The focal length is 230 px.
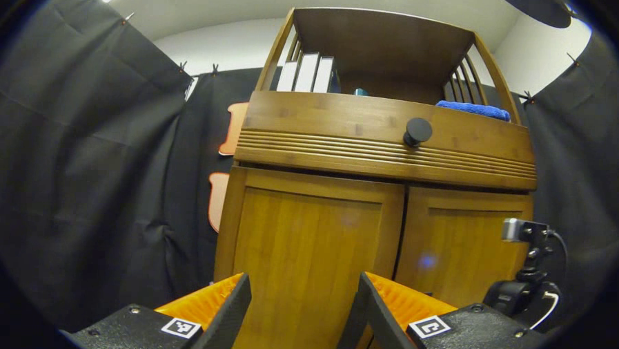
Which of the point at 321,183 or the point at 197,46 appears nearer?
the point at 321,183

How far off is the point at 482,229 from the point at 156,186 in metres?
1.140

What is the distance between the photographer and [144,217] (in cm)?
75.8

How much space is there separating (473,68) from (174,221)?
139.0cm

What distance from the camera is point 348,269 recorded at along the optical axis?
298mm

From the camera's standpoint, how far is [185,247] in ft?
2.885

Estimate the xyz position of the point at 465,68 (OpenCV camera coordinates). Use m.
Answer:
(0.559, -0.420, 0.554)

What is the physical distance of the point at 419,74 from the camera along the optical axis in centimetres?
71.3

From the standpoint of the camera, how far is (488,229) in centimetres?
28.3

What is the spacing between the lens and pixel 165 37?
6.626 feet

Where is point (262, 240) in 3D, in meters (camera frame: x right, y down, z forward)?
(-0.072, 0.115, 0.322)

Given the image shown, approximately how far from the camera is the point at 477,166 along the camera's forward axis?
294 millimetres

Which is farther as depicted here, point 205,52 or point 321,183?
point 205,52

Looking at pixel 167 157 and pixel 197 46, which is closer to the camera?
pixel 167 157

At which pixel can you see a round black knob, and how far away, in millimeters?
[417,131], 286 millimeters

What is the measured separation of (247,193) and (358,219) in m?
0.178

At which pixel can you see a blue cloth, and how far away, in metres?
(473, 109), 0.356 metres

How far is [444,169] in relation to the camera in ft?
0.990

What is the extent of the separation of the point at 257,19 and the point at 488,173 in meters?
2.777
